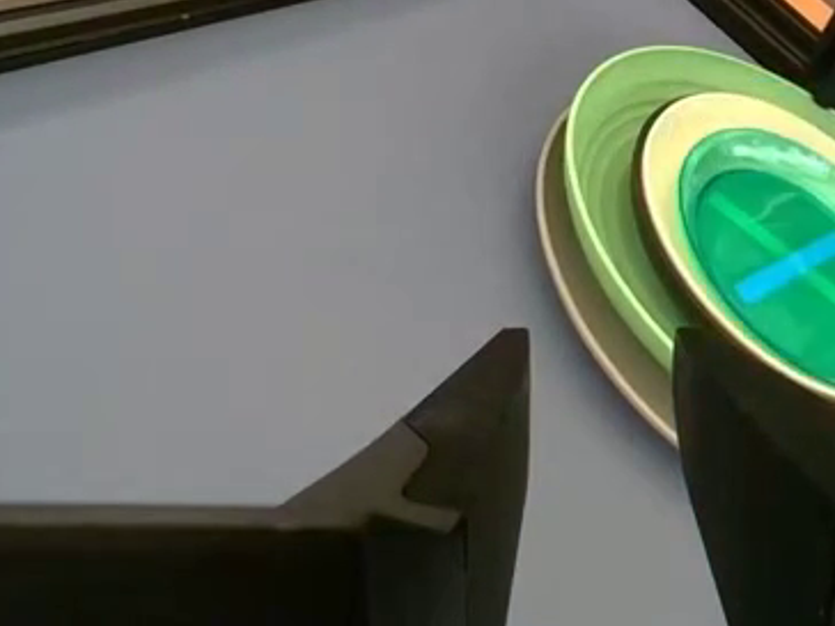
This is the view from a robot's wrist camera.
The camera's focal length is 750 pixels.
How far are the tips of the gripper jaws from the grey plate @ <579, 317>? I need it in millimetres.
208 mm.

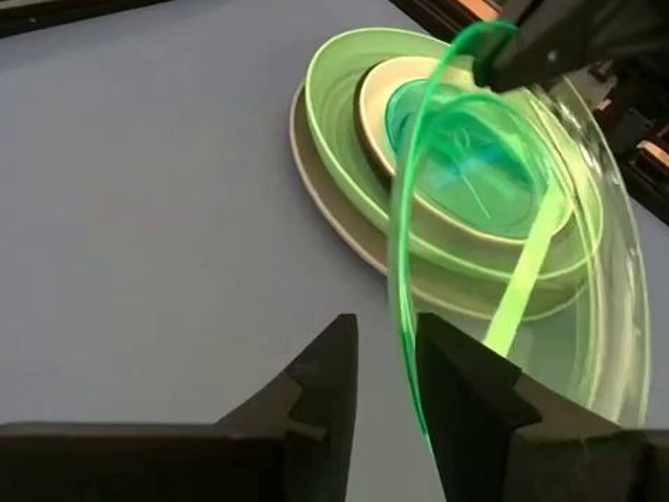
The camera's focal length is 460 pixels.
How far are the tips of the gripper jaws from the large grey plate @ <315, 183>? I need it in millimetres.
201 mm.

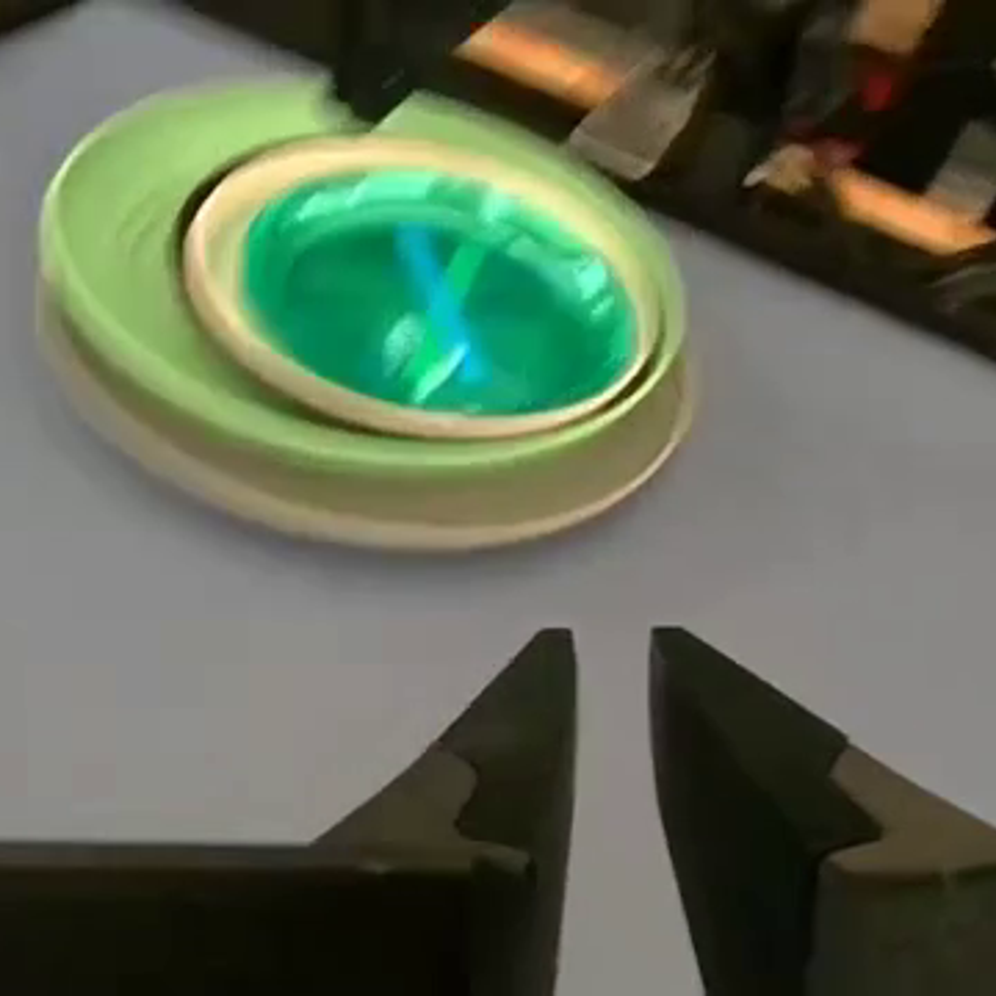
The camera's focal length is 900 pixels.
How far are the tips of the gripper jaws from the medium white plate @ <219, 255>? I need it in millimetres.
292 mm.

